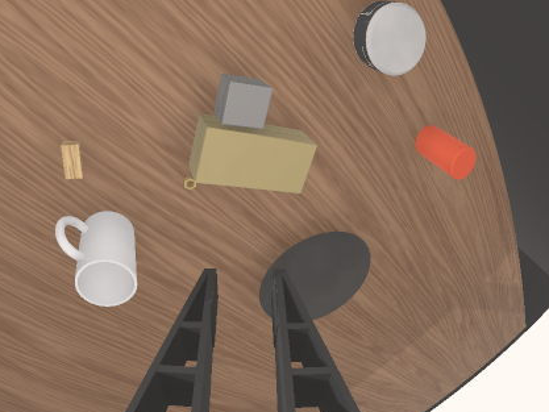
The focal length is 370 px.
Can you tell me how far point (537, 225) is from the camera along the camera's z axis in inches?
43.13

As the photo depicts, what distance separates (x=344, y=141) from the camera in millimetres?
454

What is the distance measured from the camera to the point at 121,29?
11.86 inches

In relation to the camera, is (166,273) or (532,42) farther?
(532,42)

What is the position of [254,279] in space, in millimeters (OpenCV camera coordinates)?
(-28, 107, 527)

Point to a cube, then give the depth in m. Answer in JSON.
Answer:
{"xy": [242, 102], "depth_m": 0.339}

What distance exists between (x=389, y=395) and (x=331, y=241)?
2.475 ft

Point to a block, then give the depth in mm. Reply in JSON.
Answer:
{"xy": [73, 159], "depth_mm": 336}

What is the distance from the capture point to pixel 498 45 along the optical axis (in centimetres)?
65.7

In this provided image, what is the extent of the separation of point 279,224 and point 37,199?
0.997 ft

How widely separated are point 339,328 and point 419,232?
0.774ft

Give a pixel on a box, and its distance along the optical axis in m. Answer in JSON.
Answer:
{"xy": [250, 155], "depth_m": 0.369}

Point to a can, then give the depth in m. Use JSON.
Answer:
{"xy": [390, 37], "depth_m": 0.360}

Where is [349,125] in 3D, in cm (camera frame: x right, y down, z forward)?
(9.3, -9.9, 44.4)

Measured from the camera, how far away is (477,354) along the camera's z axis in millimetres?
1113

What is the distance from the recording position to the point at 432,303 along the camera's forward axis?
2.482 ft

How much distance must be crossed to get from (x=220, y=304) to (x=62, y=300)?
0.230 meters

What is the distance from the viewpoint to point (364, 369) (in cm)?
81.5

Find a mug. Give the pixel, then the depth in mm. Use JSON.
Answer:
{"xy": [102, 245], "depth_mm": 340}

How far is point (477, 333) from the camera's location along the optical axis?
988mm

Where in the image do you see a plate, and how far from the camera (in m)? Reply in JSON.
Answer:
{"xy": [321, 271], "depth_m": 0.561}
